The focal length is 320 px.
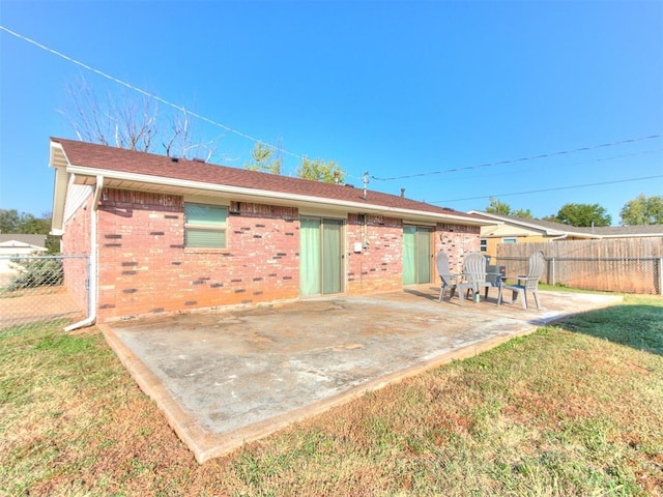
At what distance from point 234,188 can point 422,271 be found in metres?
7.58

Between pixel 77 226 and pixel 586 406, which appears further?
pixel 77 226

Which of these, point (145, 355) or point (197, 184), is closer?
point (145, 355)

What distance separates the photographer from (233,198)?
6.80 meters

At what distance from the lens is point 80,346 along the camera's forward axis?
427 centimetres

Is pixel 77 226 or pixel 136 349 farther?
pixel 77 226

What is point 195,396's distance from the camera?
269 centimetres

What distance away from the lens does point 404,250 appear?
10.9 metres

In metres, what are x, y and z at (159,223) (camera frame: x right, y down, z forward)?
(-3.22, -0.47, 6.04)

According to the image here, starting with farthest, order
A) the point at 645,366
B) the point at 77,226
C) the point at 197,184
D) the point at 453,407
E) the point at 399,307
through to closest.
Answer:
the point at 77,226, the point at 399,307, the point at 197,184, the point at 645,366, the point at 453,407

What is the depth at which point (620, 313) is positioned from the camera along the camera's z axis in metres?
6.76

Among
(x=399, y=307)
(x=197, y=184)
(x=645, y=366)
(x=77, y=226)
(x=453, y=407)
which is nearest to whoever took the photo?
(x=453, y=407)

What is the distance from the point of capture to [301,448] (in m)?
2.02

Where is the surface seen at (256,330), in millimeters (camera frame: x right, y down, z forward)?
(-1159, 1271, 4988)

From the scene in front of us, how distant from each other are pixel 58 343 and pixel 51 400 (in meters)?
2.20

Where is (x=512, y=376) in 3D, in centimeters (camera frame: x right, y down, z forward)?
(181, 128, 323)

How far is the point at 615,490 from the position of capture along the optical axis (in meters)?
1.70

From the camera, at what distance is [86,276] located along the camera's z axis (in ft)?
19.2

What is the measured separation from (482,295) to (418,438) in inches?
315

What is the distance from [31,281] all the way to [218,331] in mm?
11383

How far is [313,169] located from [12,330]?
2323cm

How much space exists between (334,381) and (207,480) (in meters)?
1.42

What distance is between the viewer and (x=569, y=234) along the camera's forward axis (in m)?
19.7
